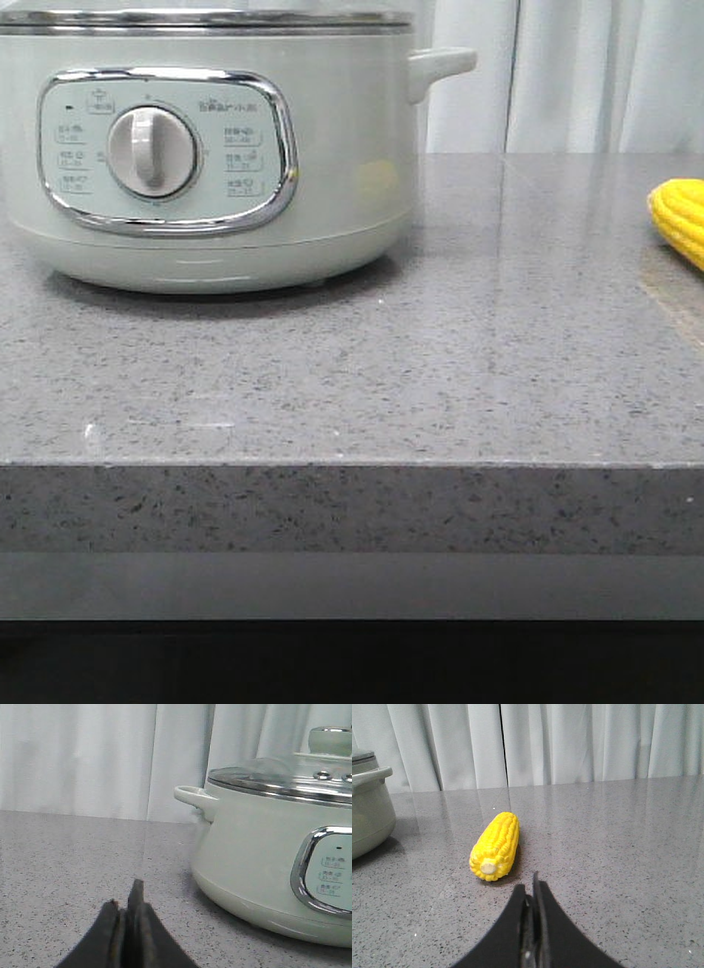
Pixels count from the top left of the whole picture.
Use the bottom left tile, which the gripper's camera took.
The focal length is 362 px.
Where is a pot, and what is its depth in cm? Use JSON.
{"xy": [277, 869], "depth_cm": 31.0}
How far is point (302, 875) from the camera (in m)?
0.298
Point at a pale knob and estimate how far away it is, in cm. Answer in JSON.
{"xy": [334, 740], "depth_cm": 36.0}
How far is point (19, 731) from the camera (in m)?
0.717
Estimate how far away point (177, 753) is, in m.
0.744
